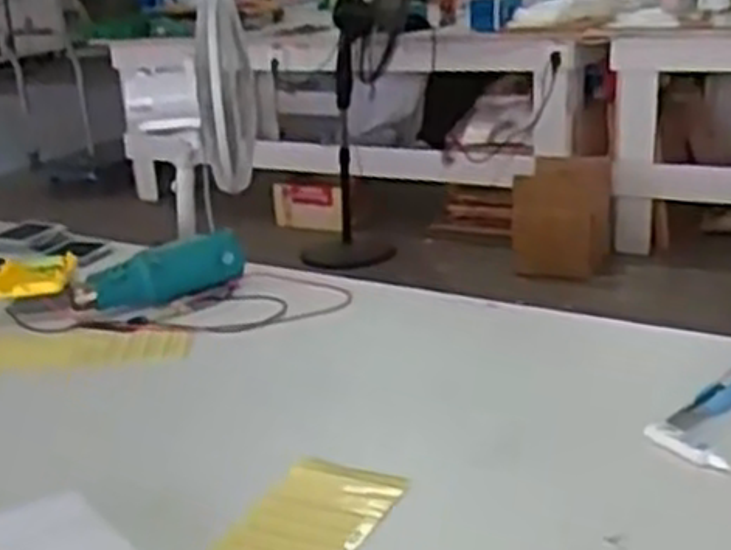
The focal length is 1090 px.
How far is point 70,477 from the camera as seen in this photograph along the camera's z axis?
121.3cm

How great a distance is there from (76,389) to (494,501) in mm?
565

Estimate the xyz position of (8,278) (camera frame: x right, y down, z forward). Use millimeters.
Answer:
(-474, 4, 1420)

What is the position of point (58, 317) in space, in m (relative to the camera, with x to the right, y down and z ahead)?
(-0.408, 0.056, 1.423)

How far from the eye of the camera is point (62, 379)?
1268mm

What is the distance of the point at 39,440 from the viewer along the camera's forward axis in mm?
1256

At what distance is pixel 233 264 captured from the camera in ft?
4.943

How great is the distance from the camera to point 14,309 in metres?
1.410

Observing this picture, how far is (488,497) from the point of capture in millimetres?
936

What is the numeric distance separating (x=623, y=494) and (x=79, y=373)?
65.5 centimetres

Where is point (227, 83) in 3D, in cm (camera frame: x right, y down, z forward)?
(-26.2, -35.9, 208.5)

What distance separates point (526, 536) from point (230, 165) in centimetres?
138.0

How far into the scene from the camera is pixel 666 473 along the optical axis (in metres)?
0.963

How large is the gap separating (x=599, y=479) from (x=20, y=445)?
2.204 ft

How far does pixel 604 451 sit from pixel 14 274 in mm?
823

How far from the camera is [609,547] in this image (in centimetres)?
87.5

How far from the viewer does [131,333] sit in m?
1.328

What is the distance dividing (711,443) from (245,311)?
0.633m
